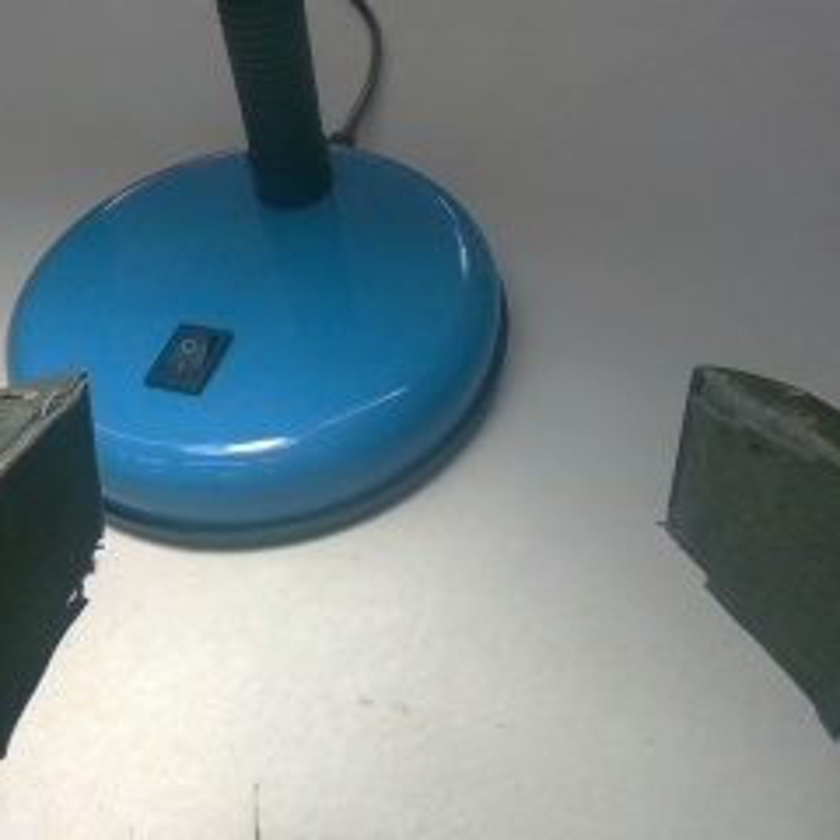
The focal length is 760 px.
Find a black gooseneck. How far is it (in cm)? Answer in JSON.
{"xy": [271, 85], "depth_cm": 19.9}
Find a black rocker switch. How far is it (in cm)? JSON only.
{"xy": [190, 351], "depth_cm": 18.8}
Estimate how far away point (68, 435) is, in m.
0.090
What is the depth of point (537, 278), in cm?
22.7
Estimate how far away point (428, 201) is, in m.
0.219
